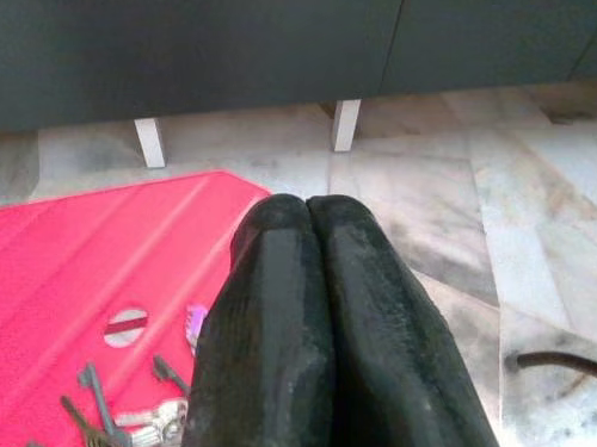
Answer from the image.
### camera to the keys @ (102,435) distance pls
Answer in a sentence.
The keys @ (102,435) lies at roughly 291 mm from the camera.

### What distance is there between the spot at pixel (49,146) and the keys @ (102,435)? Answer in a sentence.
The direct distance between the spot at pixel (49,146) and the keys @ (102,435) works out to 882 mm.

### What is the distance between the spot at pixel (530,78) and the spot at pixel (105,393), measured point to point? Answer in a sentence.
Taking depth into account, the spot at pixel (530,78) and the spot at pixel (105,393) are 873 mm apart.

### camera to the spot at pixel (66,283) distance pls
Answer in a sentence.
The spot at pixel (66,283) appears at a camera distance of 356 mm.

